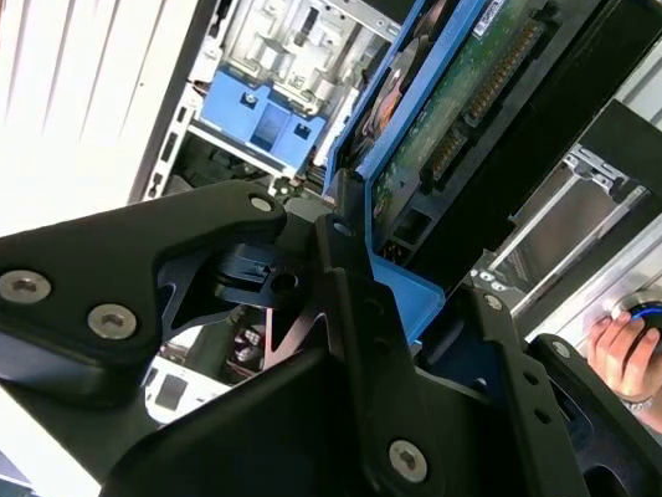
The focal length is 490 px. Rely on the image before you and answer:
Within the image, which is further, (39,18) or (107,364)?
(39,18)

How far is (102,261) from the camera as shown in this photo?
3.08 inches

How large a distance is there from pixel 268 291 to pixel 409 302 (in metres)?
0.039

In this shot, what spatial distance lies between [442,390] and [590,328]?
64.7cm

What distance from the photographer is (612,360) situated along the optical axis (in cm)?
60.2

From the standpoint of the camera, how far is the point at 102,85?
0.531 m

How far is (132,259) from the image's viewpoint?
0.081 metres

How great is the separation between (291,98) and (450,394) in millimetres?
294

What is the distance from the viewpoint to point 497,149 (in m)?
0.114

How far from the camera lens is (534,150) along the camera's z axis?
11.2cm

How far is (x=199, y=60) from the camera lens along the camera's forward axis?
33.7 centimetres

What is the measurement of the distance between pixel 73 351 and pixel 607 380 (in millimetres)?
714

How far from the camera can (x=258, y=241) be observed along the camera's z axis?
0.350ft

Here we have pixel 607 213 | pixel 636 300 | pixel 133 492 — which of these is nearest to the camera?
pixel 133 492

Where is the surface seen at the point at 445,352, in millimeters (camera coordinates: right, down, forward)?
(30, 27, 125)

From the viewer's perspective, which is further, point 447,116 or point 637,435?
point 447,116

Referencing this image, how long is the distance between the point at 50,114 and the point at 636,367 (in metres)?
0.749

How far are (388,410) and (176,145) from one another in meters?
0.344

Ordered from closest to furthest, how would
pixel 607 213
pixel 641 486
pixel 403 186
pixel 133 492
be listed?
pixel 133 492 → pixel 641 486 → pixel 403 186 → pixel 607 213

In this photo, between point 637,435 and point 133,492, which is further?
point 637,435

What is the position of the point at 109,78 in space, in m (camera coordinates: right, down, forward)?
(-0.232, -0.178, 0.526)

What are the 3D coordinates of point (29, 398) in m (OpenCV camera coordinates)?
(-0.040, 0.020, 0.066)

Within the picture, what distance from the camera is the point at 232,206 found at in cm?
10.6
